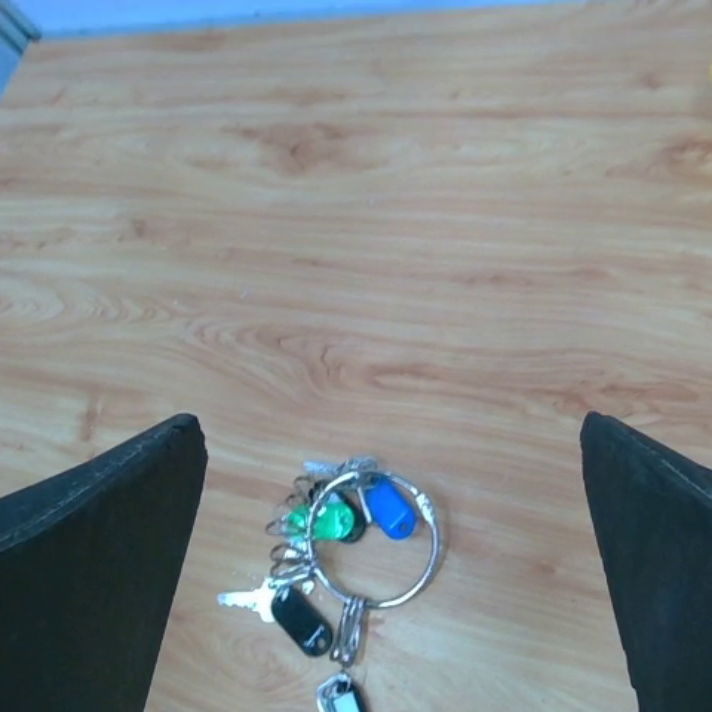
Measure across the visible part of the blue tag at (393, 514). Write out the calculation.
Actual size ≈ 3.9 cm
Edge pixels: (367, 488), (411, 532)
Size in the image = √((411 - 367)² + (532 - 488)²) = 62 px
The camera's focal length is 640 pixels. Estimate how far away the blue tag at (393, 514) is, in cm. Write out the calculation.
Depth = focal length · actual size / size in the image = 640 · 3.9 / 62 = 40.3 cm
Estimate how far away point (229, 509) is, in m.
0.440
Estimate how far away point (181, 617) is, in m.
0.421
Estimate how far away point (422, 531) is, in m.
0.394
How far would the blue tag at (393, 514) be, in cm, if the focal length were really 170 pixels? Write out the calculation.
Depth = focal length · actual size / size in the image = 170 · 3.9 / 62 = 10.7 cm
